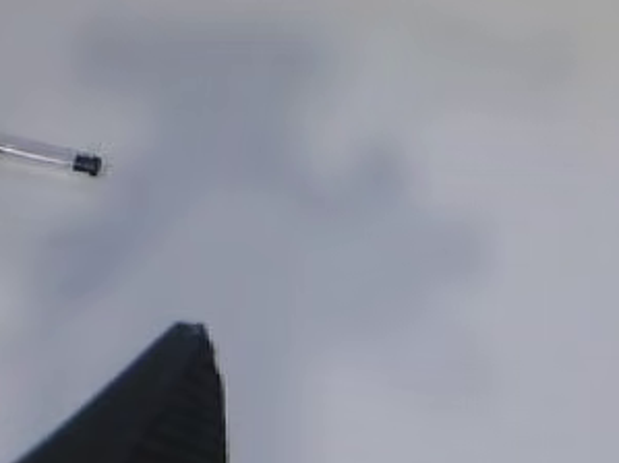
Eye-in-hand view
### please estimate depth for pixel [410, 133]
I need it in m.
0.440 meters or so.

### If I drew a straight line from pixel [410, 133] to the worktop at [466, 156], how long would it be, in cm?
About 2.6 centimeters.

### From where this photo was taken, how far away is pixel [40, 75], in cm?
About 45.2 centimeters.

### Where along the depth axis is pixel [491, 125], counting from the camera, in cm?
Pixel [491, 125] sits about 44.0 centimeters away.

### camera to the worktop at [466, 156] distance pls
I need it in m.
Roughly 0.437 meters.

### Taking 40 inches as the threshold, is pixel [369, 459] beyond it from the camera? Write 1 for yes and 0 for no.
0

